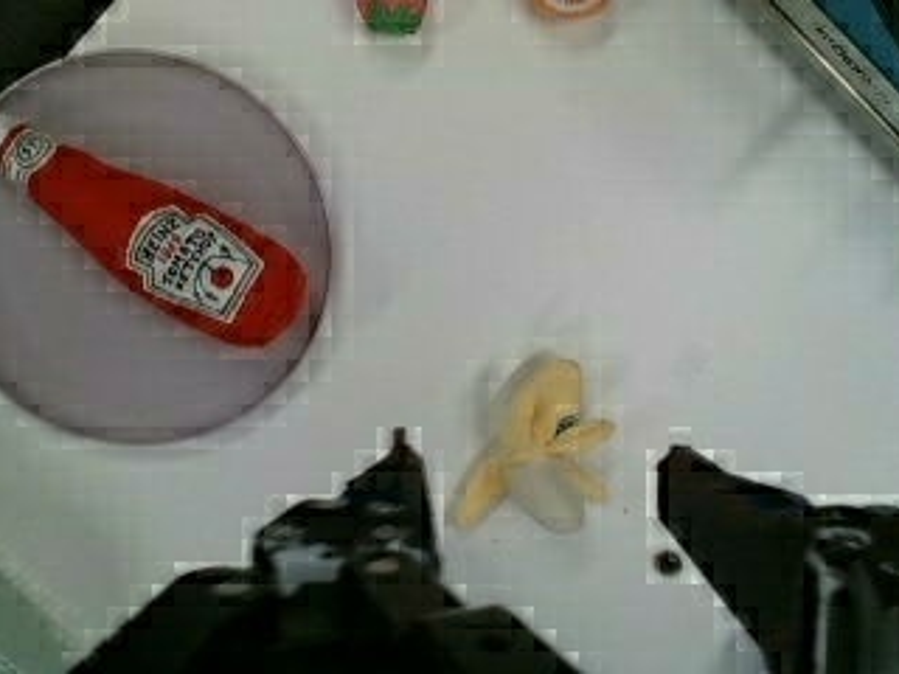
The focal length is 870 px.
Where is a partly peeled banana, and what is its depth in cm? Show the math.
Location: (540, 445)
Opposite edges: (494, 433), (604, 488)
Span in pixels = √((604 - 494)² + (488 - 433)²) = 123 px
Real span ≈ 7.8 cm
Depth = focal length × real span / span in pixels = 870 × 7.8 / 123 = 55.2 cm
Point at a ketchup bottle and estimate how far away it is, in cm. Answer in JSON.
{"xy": [144, 254], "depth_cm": 49.8}
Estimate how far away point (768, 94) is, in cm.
57.7
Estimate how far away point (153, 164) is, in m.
0.56
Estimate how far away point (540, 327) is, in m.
0.57
